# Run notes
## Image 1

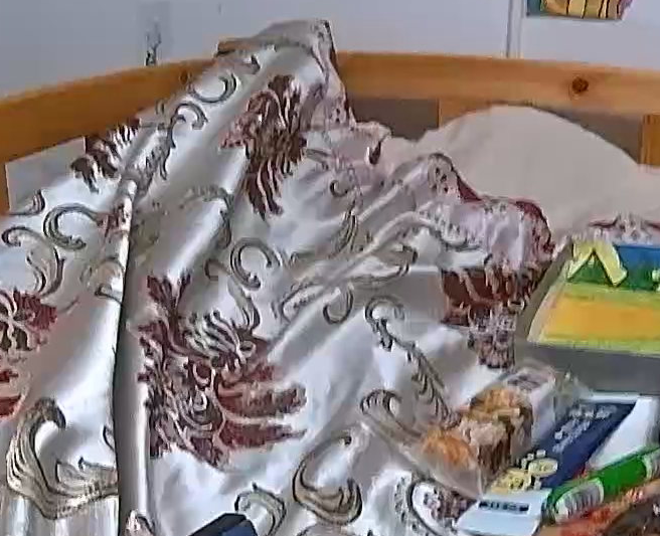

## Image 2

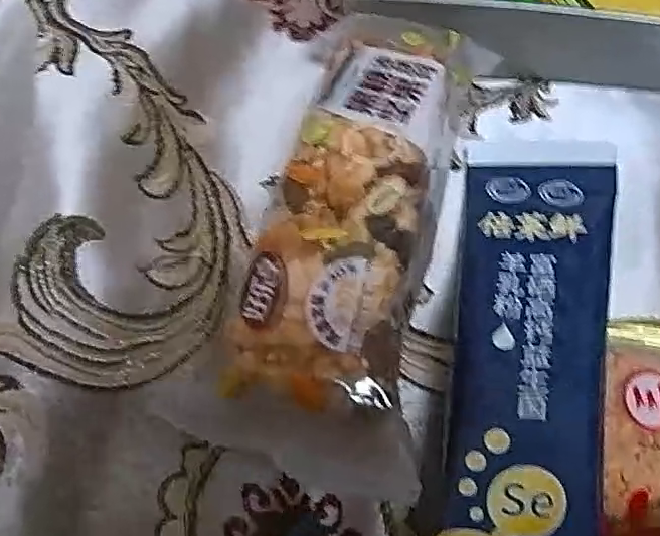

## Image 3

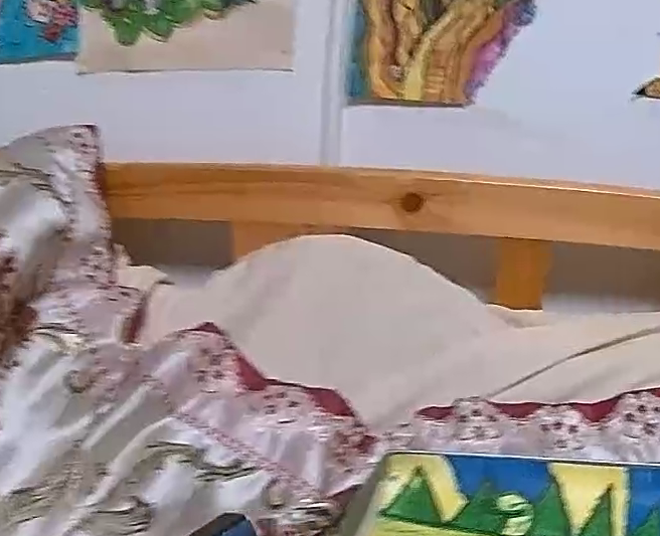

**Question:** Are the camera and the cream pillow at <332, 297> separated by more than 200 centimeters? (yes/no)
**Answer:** No

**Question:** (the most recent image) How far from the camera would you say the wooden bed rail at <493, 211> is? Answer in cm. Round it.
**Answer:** 69 centimeters

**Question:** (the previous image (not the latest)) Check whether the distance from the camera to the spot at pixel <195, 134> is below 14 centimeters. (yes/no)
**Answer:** No

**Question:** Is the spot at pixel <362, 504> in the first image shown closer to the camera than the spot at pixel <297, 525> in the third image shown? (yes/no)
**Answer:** Yes

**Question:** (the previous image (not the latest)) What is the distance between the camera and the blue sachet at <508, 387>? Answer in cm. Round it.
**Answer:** 17 centimeters

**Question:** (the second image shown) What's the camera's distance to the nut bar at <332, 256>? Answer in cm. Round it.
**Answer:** 17 centimeters

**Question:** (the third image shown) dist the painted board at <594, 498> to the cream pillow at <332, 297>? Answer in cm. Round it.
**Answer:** 29 centimeters

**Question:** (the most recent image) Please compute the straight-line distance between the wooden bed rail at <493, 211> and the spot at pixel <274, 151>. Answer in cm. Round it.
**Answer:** 24 centimeters

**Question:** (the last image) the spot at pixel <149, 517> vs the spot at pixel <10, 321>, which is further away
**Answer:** The spot at pixel <10, 321>

